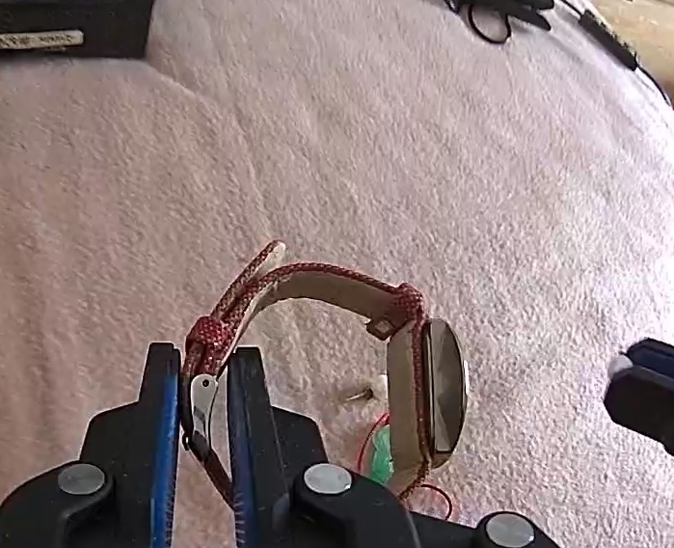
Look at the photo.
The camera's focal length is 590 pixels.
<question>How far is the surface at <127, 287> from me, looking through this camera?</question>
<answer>0.205 m, roughly.</answer>
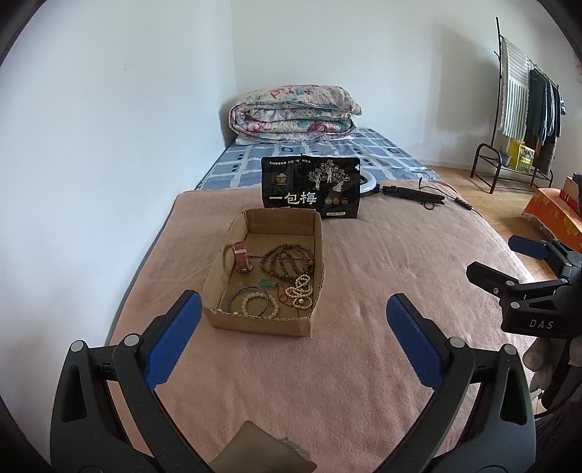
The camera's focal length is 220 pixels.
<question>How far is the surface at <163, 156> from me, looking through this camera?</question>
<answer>0.555 m, roughly.</answer>
